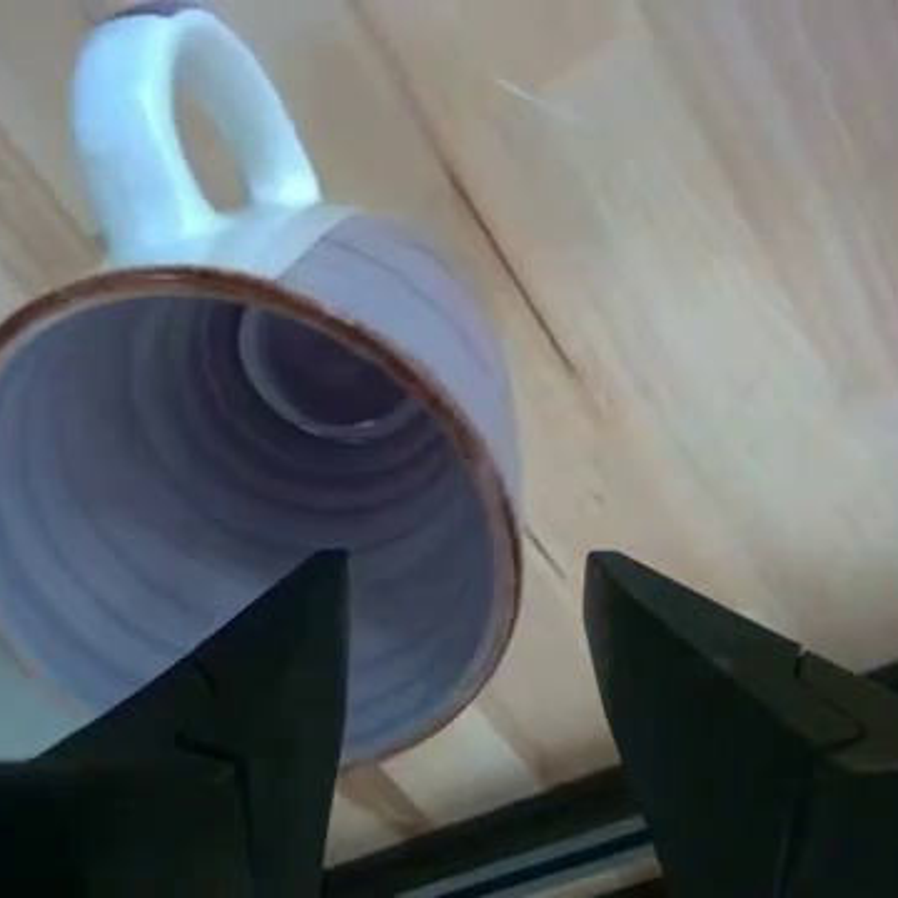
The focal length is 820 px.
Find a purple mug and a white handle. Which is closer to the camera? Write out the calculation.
Purple mug: pixel (228, 412), depth ≈ 19.2 cm
White handle: pixel (150, 48), depth ≈ 10.7 cm
Depths: 10.7 < 19.2
Answer: white handle
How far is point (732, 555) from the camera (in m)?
0.22
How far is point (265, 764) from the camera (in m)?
0.06
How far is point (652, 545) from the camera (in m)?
0.23
